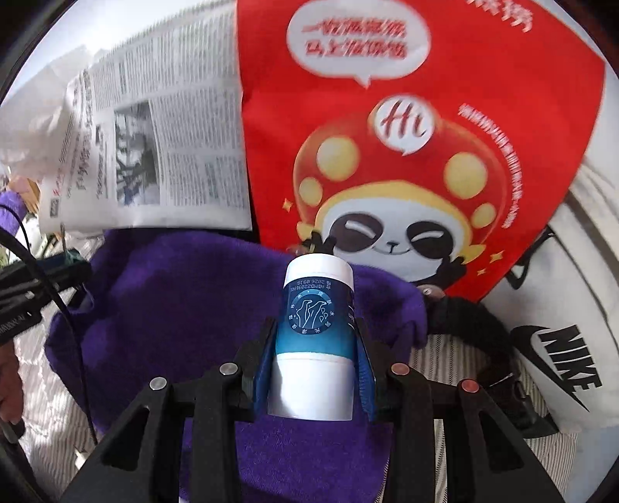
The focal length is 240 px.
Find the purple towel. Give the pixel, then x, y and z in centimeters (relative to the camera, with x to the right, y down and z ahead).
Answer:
(174, 294), at (-13.8, 3.0, 20.5)

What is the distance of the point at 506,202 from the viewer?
11.3cm

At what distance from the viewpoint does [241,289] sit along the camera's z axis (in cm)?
21.1

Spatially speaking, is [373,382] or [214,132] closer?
[373,382]

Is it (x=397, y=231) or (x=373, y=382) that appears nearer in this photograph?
(x=373, y=382)

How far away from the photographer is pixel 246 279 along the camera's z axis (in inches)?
8.37

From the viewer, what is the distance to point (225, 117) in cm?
13.4

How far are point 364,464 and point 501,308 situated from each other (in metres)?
0.18

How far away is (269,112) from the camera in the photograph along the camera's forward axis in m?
0.12

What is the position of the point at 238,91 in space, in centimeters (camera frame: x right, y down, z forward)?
(-4.9, -11.1, 11.9)

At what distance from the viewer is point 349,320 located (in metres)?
0.10

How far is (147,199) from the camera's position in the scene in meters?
0.18

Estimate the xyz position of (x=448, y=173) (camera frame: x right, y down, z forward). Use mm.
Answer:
(79, -53, 118)

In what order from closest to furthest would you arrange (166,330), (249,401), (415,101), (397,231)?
(249,401) → (415,101) → (397,231) → (166,330)

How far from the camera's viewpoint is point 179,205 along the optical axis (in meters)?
0.19

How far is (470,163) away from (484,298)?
0.15 metres

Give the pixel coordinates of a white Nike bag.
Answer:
(561,348)

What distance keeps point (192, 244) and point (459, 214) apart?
232 millimetres

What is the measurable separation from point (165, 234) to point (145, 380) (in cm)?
15.0
